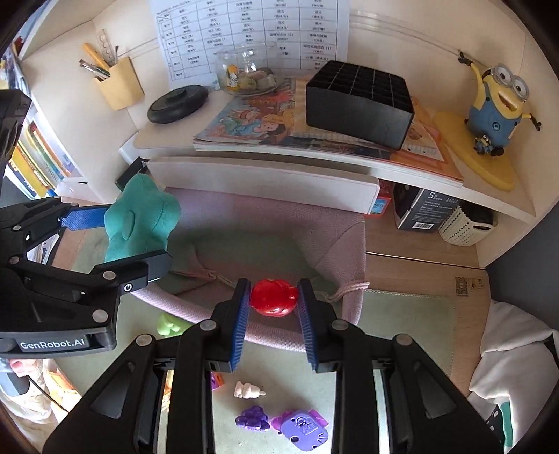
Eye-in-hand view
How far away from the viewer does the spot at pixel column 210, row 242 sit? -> around 26.2 centimeters
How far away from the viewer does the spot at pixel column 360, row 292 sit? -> around 15.3 centimeters
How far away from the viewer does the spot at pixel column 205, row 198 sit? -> around 22.2 centimeters
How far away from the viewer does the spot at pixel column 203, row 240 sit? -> around 26.2 centimeters
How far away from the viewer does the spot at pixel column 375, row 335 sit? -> around 21.4 centimeters
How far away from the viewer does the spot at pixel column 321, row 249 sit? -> around 20.7 centimeters
